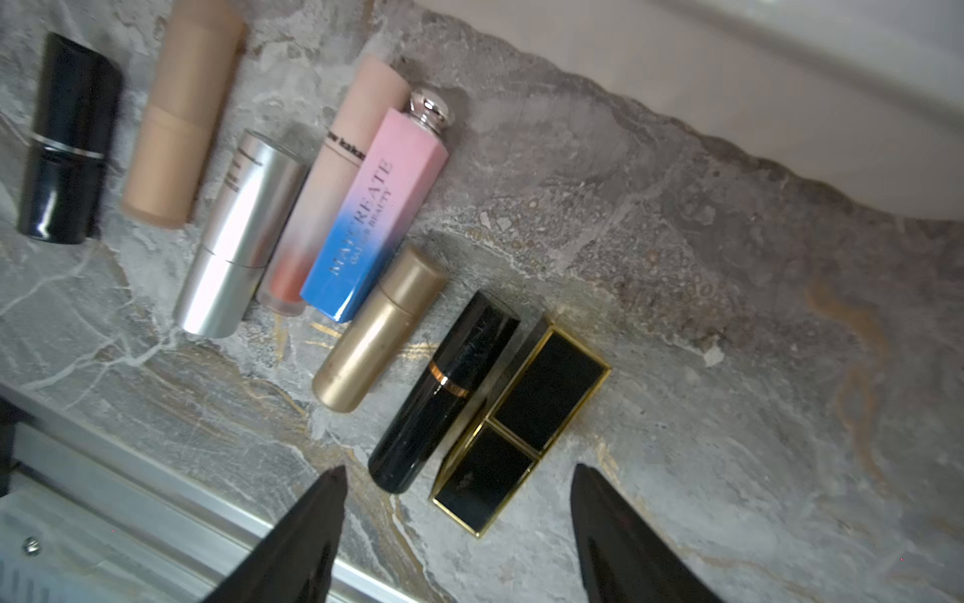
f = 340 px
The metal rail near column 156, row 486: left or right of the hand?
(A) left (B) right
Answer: (A)
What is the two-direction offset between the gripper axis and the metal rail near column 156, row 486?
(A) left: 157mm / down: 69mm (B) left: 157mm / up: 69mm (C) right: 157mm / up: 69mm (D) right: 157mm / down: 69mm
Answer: (A)
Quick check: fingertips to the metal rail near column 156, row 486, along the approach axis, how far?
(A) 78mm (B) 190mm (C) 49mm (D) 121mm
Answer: (C)
